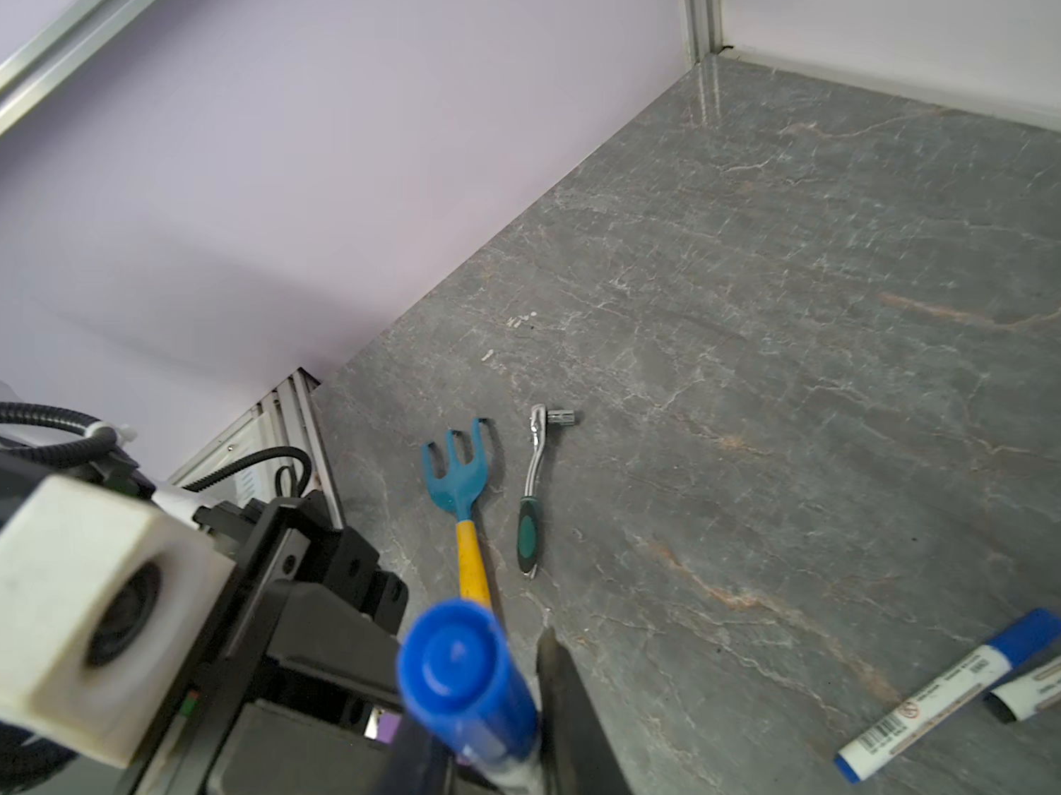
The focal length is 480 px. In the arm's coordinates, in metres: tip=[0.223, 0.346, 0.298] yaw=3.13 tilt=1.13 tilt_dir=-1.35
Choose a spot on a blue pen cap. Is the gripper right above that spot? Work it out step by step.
Blue pen cap: pixel (466, 693)
Where the gripper would land: (681, 730)
Error right in the image ≈ 0.016 m (measured parallel to the ground, though from here the point appears left of the landing spot)
Error up in the image ≈ -0.007 m (measured parallel to the ground, though from here the point appears above the landing spot)
Image right, in the arm's axes = (cos(yaw), sin(yaw)) = (cos(3.13), sin(3.13)) = (-1.000, 0.012)
Image up, in the arm's axes = (-sin(yaw), cos(yaw)) = (-0.012, -1.000)
Move = error right × image right + error up × image up = 0.016 × (-1.000, 0.012) + (-0.007) × (-0.012, -1.000) = (-0.016, 0.007) m
Target = tip + move = (0.223, 0.346) + (-0.016, 0.007) = (0.207, 0.353) m
Length of the move = √((-0.016)² + 0.007²) = 0.017 m
Lined up (within 0.02 m)? 0.017 < 0.02, so yes
